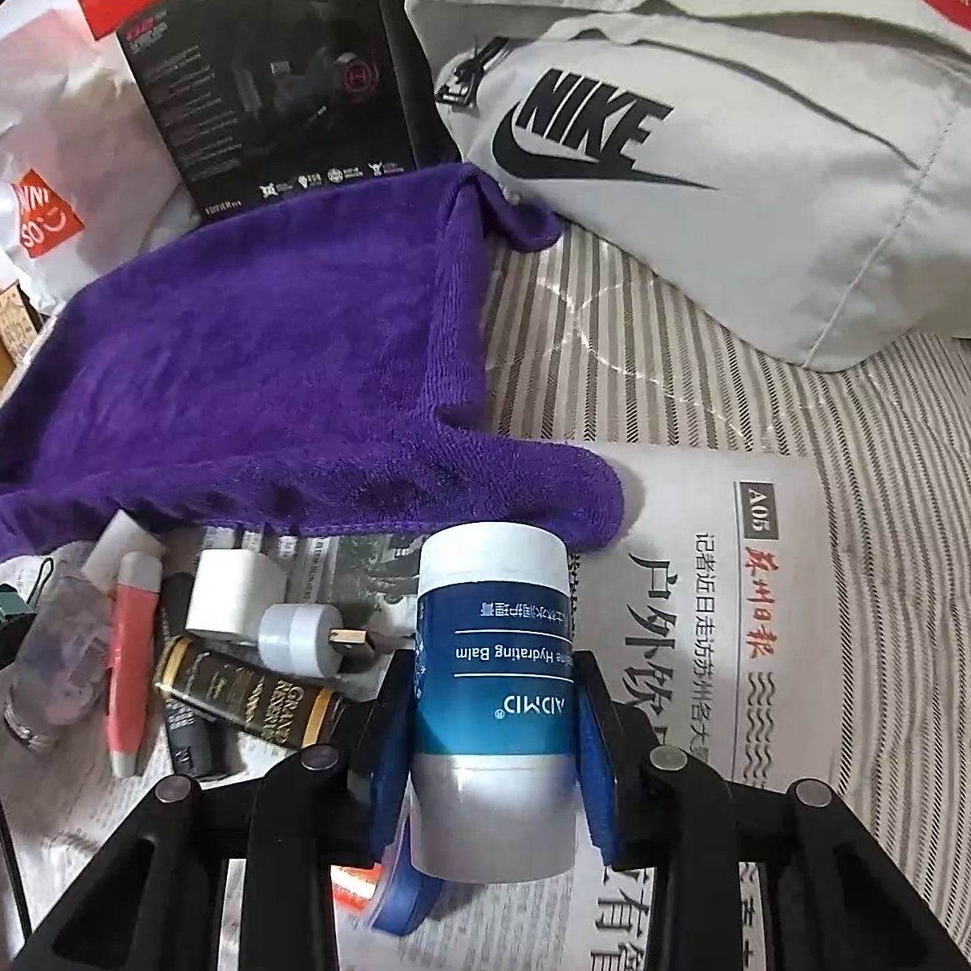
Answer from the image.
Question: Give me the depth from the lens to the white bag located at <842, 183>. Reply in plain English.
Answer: I'd estimate 0.101 m.

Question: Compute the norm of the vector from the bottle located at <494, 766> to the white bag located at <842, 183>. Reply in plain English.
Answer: Straight line: 0.199 m.

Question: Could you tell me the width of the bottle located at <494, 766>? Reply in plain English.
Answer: Around 0.031 m across.

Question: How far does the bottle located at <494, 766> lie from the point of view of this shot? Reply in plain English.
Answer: Its depth is about 0.083 m.

